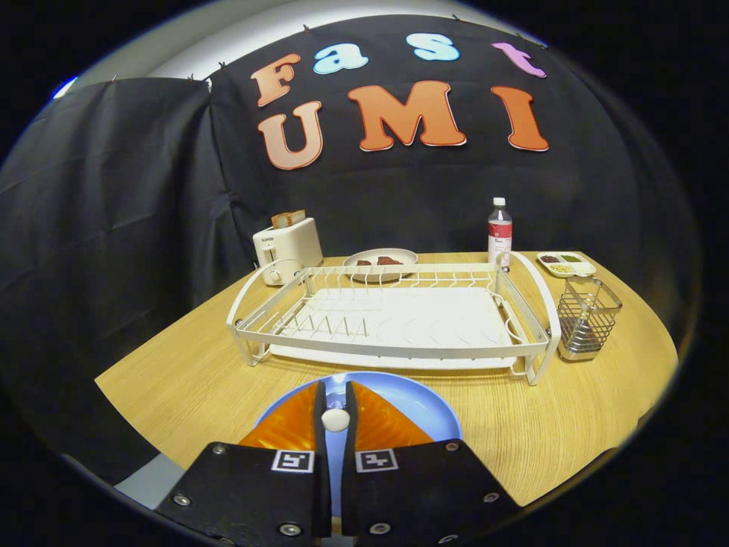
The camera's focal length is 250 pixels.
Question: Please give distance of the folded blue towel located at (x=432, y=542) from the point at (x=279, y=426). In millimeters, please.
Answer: not in view

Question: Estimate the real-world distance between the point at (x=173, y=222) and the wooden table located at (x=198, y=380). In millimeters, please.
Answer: ~739 millimeters

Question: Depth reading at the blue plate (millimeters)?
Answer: ~212 millimeters

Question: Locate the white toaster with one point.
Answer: (x=288, y=247)

